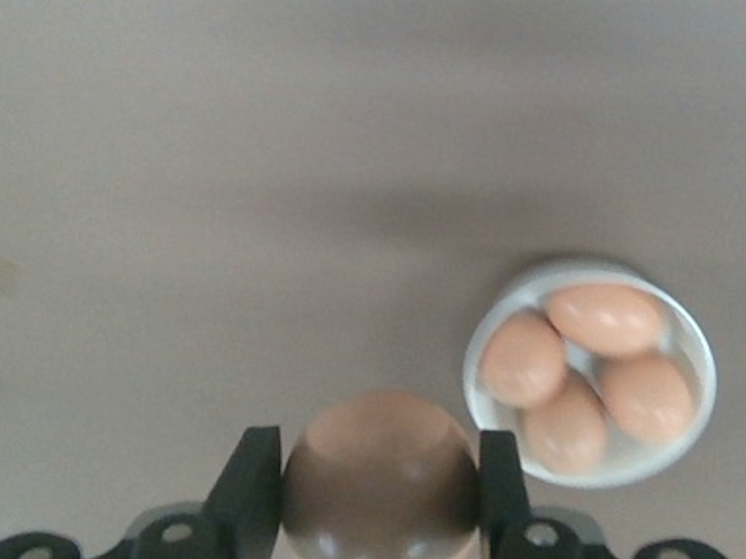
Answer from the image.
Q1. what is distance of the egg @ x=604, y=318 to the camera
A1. about 36 centimeters

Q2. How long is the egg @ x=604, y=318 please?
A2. about 5 centimeters

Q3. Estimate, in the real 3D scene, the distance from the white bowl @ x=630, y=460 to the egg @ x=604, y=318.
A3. about 8 centimeters

